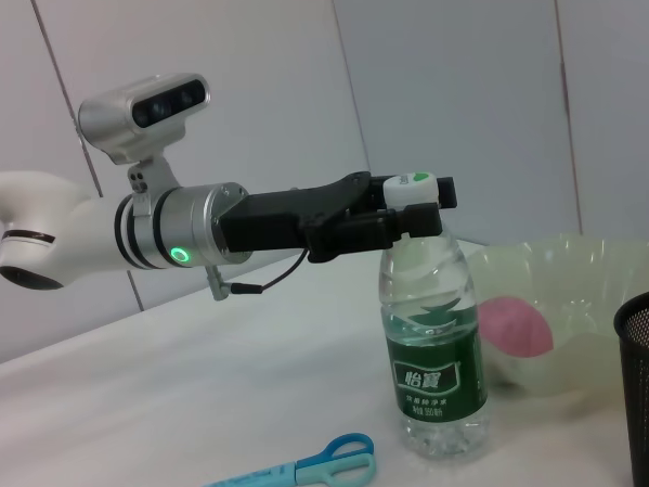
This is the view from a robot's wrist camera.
Tell me whether the point at (472, 62) is closer to the camera than the point at (646, 190). (Y/N)
Answer:
N
Tell me whether the point at (187, 371) is closer to the camera than the point at (297, 144). (Y/N)
Answer:
Y
Tell me whether the point at (238, 312) is closer to the camera than the point at (470, 413). (Y/N)
Answer:
N
distance from the point at (297, 144) to the point at (646, 190) (cm)?
Answer:
~49.3 cm
Guess how far the point at (606, 425) is from the lens. Measure in cm.
Answer:
~41.9 cm
what is distance between the point at (606, 425) and the point at (470, 413)
Measure in cm.
Answer:
~8.9 cm
